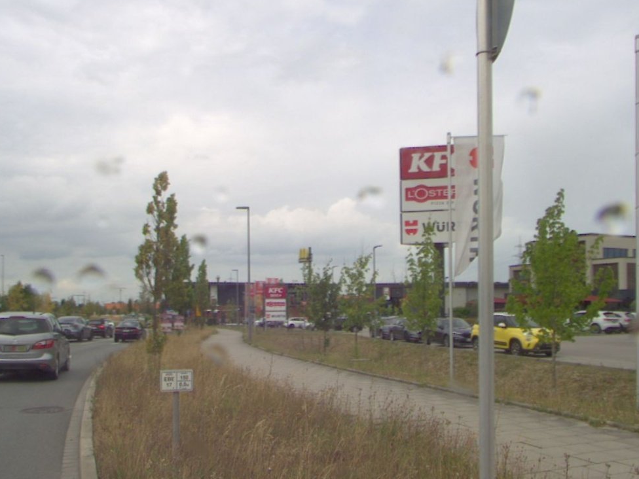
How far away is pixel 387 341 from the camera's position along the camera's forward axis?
132ft

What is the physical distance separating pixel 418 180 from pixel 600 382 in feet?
185

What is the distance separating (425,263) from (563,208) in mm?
6383

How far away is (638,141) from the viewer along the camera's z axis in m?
12.6

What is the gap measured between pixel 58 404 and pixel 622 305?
61.5 meters

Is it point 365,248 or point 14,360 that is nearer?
point 14,360

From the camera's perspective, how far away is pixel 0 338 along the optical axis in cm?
1371

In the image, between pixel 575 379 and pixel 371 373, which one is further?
pixel 575 379

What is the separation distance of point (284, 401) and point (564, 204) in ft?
36.5

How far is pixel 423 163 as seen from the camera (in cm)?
7367

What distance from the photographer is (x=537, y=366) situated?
22.0 m

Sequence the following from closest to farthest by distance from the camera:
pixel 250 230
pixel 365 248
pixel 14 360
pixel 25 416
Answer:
pixel 25 416 → pixel 14 360 → pixel 365 248 → pixel 250 230

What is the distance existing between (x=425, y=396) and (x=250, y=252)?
25.5m

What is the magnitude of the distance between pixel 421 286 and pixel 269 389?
13060 mm

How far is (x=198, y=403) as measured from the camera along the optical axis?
27.9 ft

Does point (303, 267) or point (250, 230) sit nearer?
point (250, 230)

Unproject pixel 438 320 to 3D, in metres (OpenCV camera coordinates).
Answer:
(4.10, 2.74, 22.60)

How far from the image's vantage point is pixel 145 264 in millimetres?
18913

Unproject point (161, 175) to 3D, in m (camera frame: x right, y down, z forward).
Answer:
(-4.83, -1.86, 19.43)

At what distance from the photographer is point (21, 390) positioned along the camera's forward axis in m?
12.1

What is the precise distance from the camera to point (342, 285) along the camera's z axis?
36.7m

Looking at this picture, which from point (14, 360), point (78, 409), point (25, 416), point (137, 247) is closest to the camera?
point (25, 416)

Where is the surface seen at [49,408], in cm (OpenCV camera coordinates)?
(-439, 263, 993)
